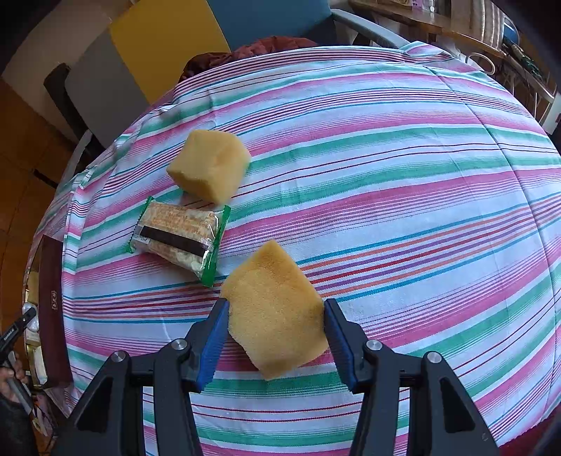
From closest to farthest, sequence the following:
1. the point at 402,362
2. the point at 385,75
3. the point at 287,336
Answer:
the point at 402,362, the point at 287,336, the point at 385,75

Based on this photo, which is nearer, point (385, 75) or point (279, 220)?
point (279, 220)

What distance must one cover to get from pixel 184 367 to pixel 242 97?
29.1 centimetres

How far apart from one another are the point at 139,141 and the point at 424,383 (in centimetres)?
36.9

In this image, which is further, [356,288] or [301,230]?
[301,230]

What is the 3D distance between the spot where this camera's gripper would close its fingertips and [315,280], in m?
0.031

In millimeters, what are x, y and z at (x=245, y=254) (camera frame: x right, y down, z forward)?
(-23, 7, 160)

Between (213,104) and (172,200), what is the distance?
0.149 m

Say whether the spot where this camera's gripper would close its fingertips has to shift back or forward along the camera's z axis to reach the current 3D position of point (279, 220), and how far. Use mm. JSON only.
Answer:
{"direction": "forward", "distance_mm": 33}

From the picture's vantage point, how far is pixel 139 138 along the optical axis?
0.780ft

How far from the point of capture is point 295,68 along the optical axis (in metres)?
0.227

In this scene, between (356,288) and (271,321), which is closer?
(271,321)

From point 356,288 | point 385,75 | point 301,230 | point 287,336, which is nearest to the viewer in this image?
point 287,336

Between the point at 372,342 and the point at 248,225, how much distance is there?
0.125 m

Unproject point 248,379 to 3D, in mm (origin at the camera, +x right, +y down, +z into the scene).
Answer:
(-19, 92, 128)

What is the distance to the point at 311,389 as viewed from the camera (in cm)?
11.5

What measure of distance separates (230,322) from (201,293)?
0.180 feet

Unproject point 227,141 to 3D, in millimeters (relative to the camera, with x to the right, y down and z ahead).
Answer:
(-40, -86, 162)

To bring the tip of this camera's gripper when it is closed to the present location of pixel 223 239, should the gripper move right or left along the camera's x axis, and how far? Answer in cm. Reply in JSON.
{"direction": "left", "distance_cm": 4.3}

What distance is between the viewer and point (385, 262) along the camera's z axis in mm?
131

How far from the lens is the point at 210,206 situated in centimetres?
18.4

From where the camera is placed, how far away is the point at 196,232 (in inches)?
6.08

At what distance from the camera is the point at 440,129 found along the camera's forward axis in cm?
14.8

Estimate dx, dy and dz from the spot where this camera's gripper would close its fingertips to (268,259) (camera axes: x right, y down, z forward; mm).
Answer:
(-6, -28, -4)

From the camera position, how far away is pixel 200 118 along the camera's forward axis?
0.783 feet

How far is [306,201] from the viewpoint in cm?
16.2

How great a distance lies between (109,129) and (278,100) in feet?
3.146
